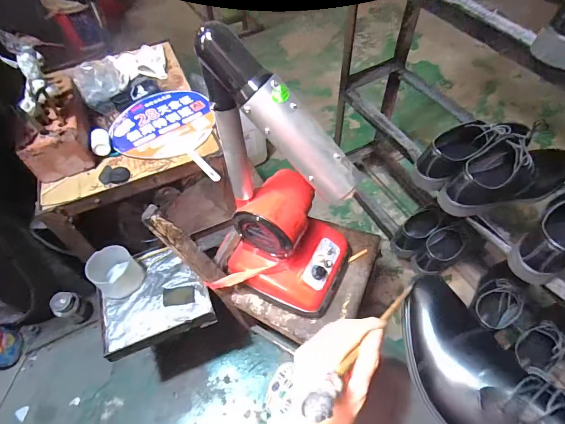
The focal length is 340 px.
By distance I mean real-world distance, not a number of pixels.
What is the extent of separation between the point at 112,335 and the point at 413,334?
58.6cm

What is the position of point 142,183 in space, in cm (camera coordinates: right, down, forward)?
(-27.1, -5.5, 66.4)

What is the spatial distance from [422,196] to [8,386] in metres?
1.215

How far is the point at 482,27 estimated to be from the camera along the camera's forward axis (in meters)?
0.499

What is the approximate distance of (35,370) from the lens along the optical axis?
89.5cm

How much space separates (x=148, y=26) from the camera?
6.009ft

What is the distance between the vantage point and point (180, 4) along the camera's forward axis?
6.002ft

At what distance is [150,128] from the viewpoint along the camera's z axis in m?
0.727

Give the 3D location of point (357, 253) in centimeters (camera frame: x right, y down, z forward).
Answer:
(16.2, 9.0, 73.9)

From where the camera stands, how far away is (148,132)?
2.367 feet

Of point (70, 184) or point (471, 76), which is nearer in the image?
point (70, 184)

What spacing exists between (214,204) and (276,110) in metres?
0.566

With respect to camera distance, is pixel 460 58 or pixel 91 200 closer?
pixel 91 200

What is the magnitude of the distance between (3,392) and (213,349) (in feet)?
1.713

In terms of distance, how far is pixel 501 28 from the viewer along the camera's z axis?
18.75 inches

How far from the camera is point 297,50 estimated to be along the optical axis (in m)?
1.776

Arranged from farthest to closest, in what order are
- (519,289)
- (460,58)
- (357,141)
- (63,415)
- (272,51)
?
(272,51) → (460,58) → (357,141) → (63,415) → (519,289)

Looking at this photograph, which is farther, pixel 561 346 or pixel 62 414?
pixel 62 414

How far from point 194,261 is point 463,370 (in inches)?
17.50

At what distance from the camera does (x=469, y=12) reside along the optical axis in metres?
0.507

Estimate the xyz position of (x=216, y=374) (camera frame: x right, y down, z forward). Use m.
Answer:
(-0.172, 0.422, 0.888)

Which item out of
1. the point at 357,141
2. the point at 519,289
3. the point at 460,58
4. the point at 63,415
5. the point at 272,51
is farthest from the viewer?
the point at 272,51

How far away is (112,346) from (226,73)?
584mm
